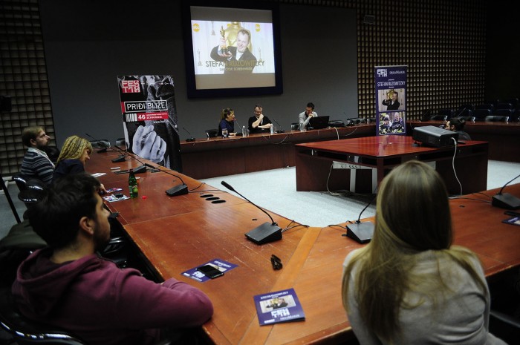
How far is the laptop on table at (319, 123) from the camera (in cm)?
725.4
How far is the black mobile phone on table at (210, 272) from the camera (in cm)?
150.3
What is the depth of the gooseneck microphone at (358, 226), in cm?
181.2
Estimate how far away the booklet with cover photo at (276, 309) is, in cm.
121.4
